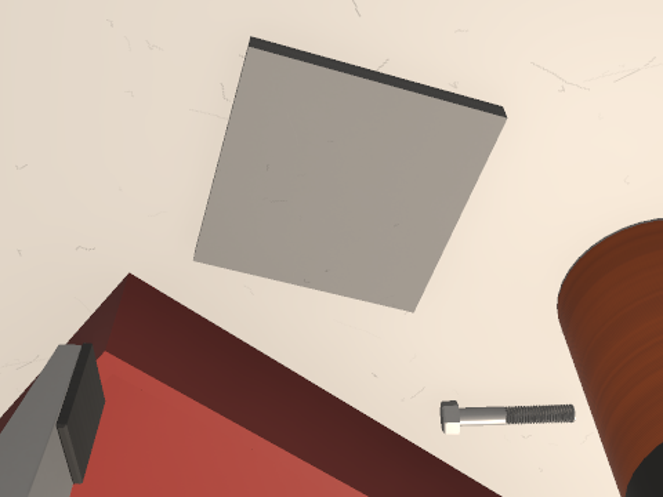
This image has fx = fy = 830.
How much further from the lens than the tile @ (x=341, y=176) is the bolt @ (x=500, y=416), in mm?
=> 52 mm
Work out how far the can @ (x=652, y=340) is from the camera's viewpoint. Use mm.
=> 193 mm
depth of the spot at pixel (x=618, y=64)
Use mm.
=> 201 mm
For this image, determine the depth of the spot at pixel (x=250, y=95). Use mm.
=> 198 mm
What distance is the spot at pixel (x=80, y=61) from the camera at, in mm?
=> 199 mm
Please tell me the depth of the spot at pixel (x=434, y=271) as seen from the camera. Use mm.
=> 238 mm
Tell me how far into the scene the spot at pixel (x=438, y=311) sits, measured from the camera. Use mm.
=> 246 mm
